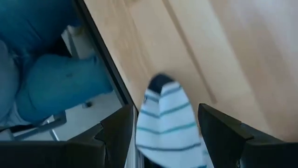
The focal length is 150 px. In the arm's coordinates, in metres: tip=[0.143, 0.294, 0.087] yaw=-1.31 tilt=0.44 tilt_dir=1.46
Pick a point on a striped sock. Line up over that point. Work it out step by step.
Striped sock: pixel (168, 122)
Spot straight below the gripper: (188, 86)
Gap right in the picture ≈ -0.012 m
Gap up in the picture ≈ -0.033 m
Picture right, in the arm's axes = (cos(yaw), sin(yaw)) = (cos(-1.31), sin(-1.31)) = (0.258, -0.966)
Picture up, in the arm's axes = (-sin(yaw), cos(yaw)) = (0.966, 0.258)
Move = gap right * picture right + gap up * picture up = -0.012 * (0.258, -0.966) + (-0.033) * (0.966, 0.258) = (-0.035, 0.003) m
Target = tip + move = (0.143, 0.294) + (-0.035, 0.003) = (0.108, 0.297) m
Length of the move = sqrt((-0.035)^2 + 0.003^2) = 0.035 m
Lined up to begin with (within 0.02 m)? 0.035 >= 0.02, so no
